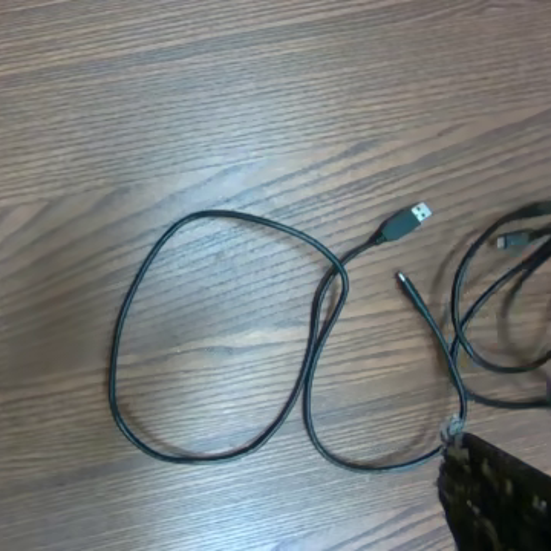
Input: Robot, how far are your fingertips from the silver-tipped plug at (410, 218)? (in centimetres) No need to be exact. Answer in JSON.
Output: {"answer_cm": 32}
